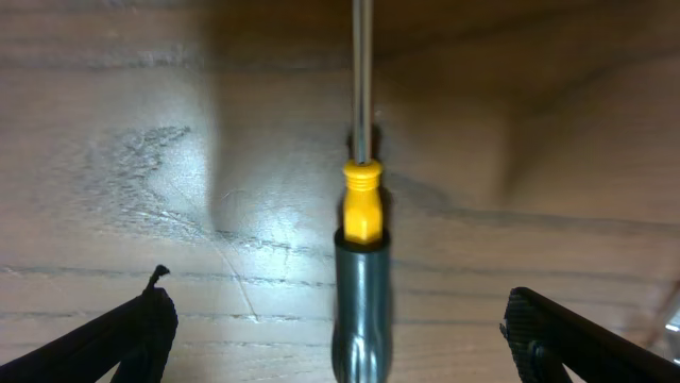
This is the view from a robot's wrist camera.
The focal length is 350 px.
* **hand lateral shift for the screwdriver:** Right: 0.3 inches.
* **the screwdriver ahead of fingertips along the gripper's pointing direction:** 0.5 inches.
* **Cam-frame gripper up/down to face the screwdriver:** Down.
